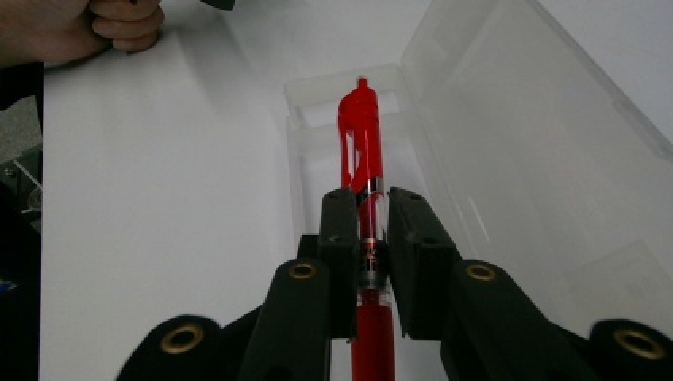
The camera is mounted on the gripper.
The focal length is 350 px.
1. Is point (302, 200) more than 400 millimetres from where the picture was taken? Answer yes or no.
no
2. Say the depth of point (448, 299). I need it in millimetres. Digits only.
72
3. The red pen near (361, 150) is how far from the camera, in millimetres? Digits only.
112
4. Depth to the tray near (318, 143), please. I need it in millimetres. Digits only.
208
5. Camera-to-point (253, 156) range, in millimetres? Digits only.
209
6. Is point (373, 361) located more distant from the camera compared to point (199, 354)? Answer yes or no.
yes
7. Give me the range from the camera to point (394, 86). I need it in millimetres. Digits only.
229
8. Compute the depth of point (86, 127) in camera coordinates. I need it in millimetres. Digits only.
240
